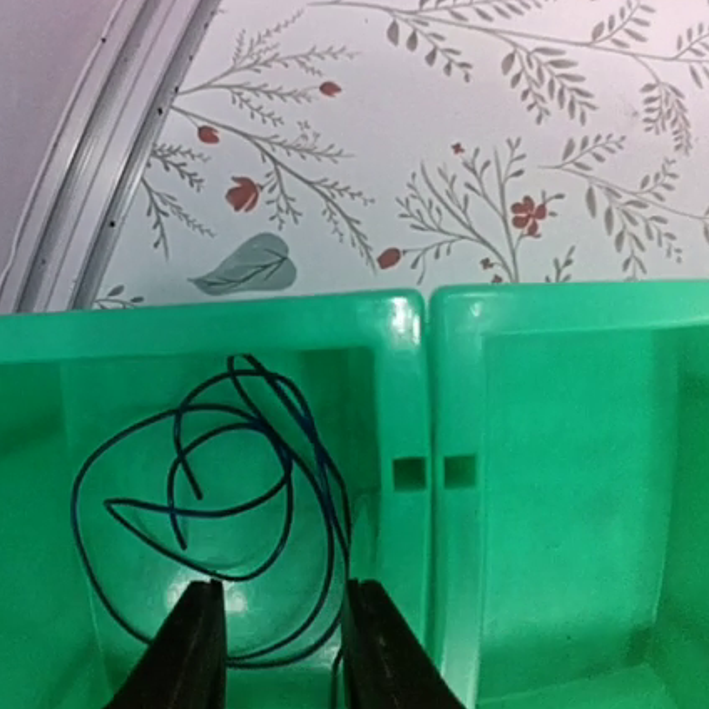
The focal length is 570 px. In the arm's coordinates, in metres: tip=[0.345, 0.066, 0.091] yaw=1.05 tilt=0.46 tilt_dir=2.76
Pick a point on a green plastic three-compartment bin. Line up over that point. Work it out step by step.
Green plastic three-compartment bin: pixel (582, 465)
Going straight down, the gripper lands at: (303, 474)
Gap right in the image ≈ 0.098 m
Gap up in the image ≈ 0.000 m
Image right, in the arm's axes = (cos(yaw), sin(yaw)) = (cos(1.05), sin(1.05)) = (0.498, 0.867)
Image up, in the arm's axes = (-sin(yaw), cos(yaw)) = (-0.867, 0.498)
Move = gap right × image right + gap up × image up = 0.098 × (0.498, 0.867) + 0.000 × (-0.867, 0.498) = (0.049, 0.085) m
Goal = tip + move = (0.345, 0.066) + (0.049, 0.085) = (0.394, 0.151) m
Distance to move = √(0.049² + 0.085²) = 0.098 m
Already lined up (within 0.02 m)? 0.098 ≥ 0.02, so no
